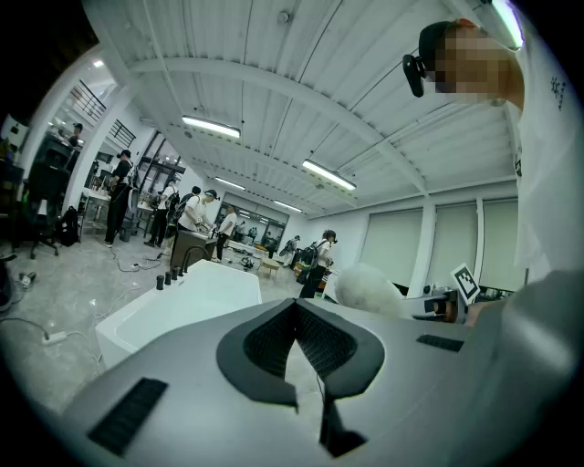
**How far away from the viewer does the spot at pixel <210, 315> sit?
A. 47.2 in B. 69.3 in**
A. 47.2 in

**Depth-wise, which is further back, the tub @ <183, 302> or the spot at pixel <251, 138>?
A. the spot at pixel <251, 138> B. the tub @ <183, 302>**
A. the spot at pixel <251, 138>

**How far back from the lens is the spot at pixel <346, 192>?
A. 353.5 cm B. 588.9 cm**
A. 353.5 cm

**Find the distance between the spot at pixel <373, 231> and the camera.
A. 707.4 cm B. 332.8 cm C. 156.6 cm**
B. 332.8 cm

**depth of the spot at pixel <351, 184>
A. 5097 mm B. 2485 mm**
B. 2485 mm

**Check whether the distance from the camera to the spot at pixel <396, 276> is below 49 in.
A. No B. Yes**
A. No

